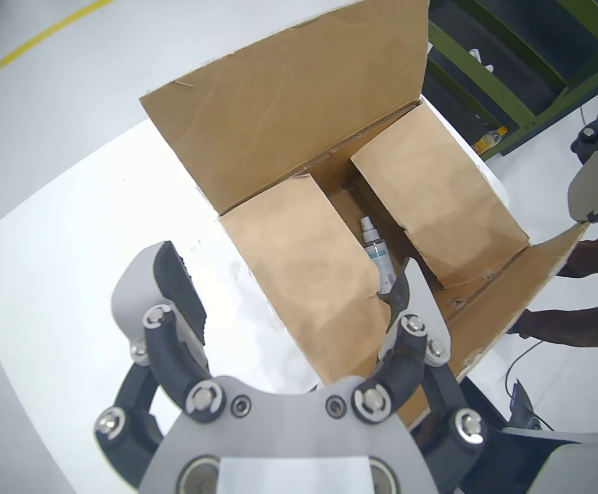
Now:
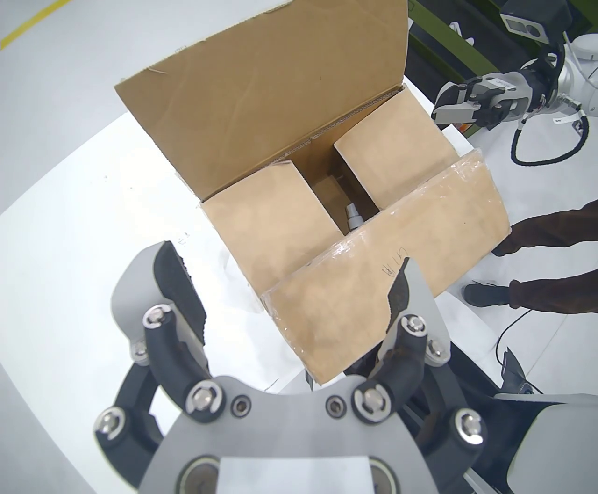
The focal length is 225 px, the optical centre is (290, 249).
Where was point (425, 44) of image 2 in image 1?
[444, 69]
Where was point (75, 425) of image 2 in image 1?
[69, 428]
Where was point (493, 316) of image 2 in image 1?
[503, 345]
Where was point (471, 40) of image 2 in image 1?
[490, 67]
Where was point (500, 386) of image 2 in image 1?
[507, 419]
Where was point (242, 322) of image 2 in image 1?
[249, 335]
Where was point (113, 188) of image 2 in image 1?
[131, 191]
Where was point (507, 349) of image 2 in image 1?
[517, 380]
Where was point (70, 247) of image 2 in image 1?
[83, 246]
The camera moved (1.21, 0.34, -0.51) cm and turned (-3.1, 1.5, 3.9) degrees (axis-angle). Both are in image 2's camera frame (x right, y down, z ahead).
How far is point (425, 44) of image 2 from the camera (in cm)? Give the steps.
Match in image 1: (444, 69)
Lens distortion: too large to triangulate
Depth by eye ≈ 109.5 cm
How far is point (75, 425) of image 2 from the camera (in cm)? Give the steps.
Match in image 1: (69, 428)
Lens distortion: too large to triangulate
Depth by eye ≈ 34.3 cm
